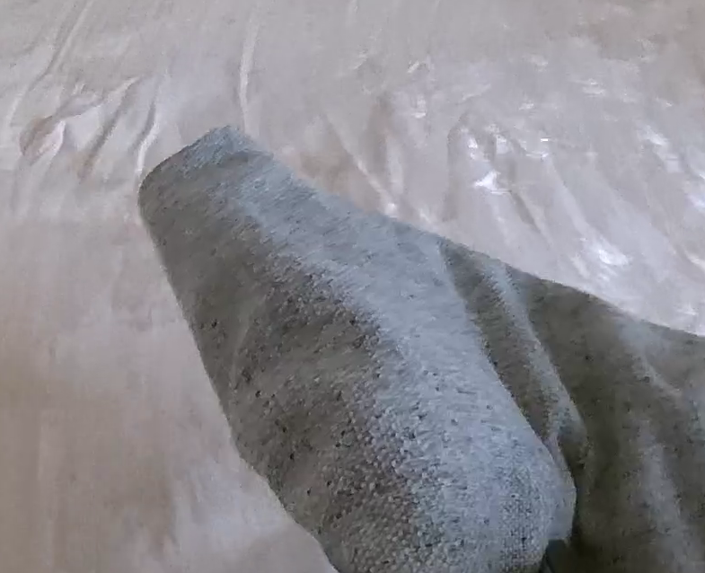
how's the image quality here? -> it's a bit soft and grainy, with some bright glare on the right side.
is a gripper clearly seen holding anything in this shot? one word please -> no
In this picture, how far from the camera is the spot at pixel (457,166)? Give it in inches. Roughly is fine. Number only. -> 18
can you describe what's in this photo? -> a piece of grey, speckled woven fabric stretches up from the bottom right, narrowing to a blunt end. behind it is a pale, slightly shiny surface with wrinkles and creases.
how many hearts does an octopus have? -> an octopus has three hearts.
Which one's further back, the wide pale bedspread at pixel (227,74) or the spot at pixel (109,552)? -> wide pale bedspread at pixel (227,74)
